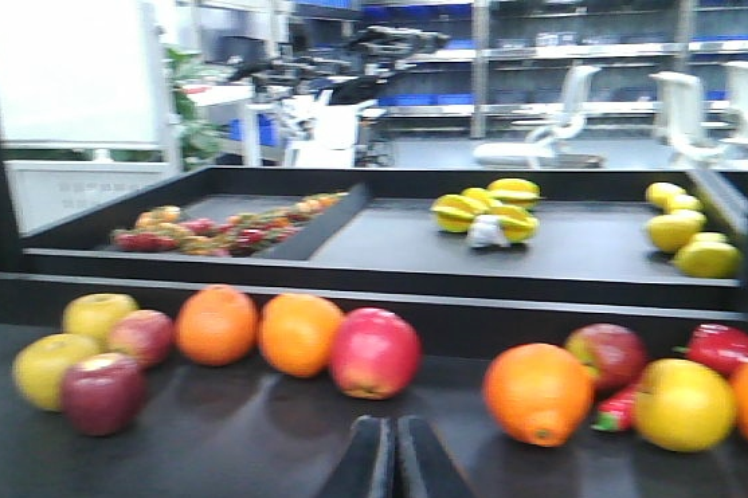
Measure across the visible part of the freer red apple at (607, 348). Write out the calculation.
Physical size ~ 6.9 cm
Endpoints: (589, 324), (631, 380)
Size in the image = sqrt((631 - 589)**2 + (380 - 324)**2) = 70 px
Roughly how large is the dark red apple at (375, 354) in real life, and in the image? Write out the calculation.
Physical size ~ 9.2 cm
Endpoints: (367, 398), (385, 310)
Size in the image = sqrt((385 - 367)**2 + (398 - 310)**2) = 90 px
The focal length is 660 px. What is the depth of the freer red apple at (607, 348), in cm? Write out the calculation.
Distance from the camera = focal length * physical size / size in the image = 660 * 6.9 / 70 = 65.1 cm
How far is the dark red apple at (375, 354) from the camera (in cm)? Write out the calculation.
Distance from the camera = focal length * physical size / size in the image = 660 * 9.2 / 90 = 67.5 cm
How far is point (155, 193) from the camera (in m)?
1.443
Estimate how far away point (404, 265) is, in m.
1.113
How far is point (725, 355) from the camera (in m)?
0.654
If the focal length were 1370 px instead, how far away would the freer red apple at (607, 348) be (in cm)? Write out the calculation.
Distance from the camera = focal length * physical size / size in the image = 1370 * 6.9 / 70 = 135.0 cm
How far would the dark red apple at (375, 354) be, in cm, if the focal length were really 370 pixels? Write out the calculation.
Distance from the camera = focal length * physical size / size in the image = 370 * 9.2 / 90 = 37.8 cm
